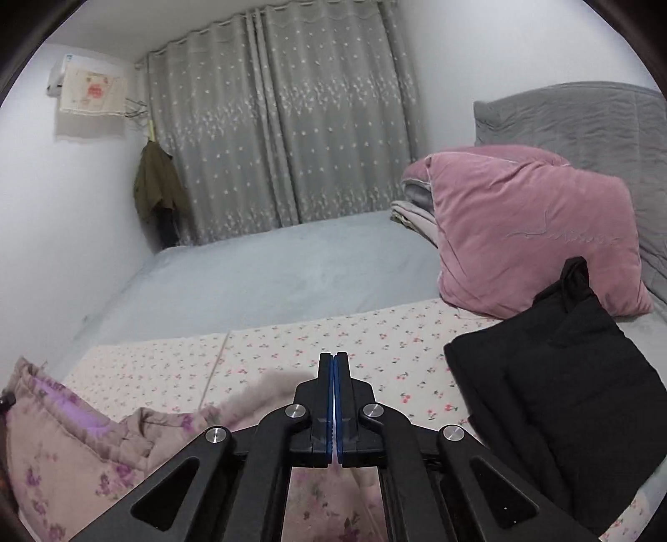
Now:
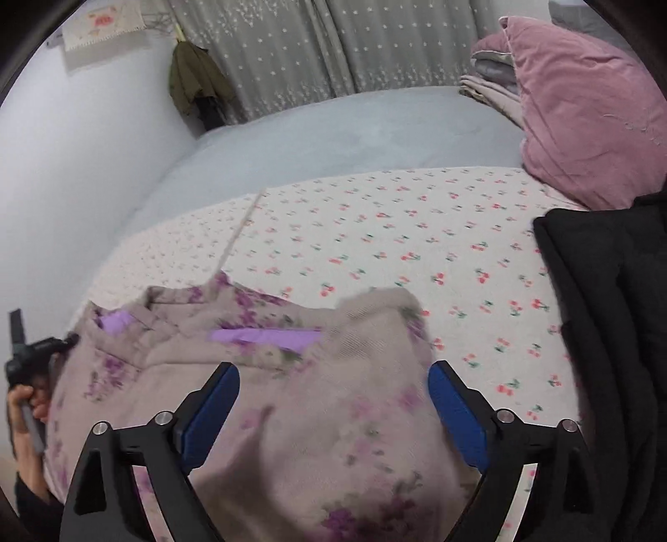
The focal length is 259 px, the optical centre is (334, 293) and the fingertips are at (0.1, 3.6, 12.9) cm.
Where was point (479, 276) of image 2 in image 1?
[403, 398]
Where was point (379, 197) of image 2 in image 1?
[325, 343]
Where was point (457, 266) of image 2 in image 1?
[386, 394]
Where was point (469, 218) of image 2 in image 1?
[395, 355]
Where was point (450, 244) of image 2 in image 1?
[380, 378]
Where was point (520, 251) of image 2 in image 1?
[434, 372]
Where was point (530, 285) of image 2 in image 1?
[442, 396]
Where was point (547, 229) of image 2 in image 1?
[453, 353]
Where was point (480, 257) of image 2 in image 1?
[403, 384]
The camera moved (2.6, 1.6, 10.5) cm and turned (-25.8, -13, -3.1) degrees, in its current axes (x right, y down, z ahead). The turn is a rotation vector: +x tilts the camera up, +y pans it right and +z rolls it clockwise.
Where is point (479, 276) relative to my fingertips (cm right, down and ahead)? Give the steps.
Same point in image 1: (403, 398)
Lens distortion: too large to triangulate
Depth ≈ 21.1 cm
Right of the camera ≈ 13.3 cm
Down from the camera ≈ -1.5 cm
From the fingertips = (right, down, depth) − fingertips = (13.3, -1.5, 21.1) − (0.1, 3.6, 12.9) = (13.2, -5.1, 8.2) cm
If I closed now, would that point be between the fingertips? no
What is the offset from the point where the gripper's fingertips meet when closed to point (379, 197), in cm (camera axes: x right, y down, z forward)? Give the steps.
Same point in image 1: (325, 343)
Lens distortion: too large to triangulate
Depth ≈ 32.3 cm
Right of the camera ≈ 5.9 cm
Down from the camera ≈ -12.7 cm
From the fingertips = (right, down, depth) − fingertips = (5.9, -12.7, 32.3) − (0.1, 3.6, 12.9) = (5.8, -16.3, 19.4) cm
If I closed now, would that point be between the fingertips? no
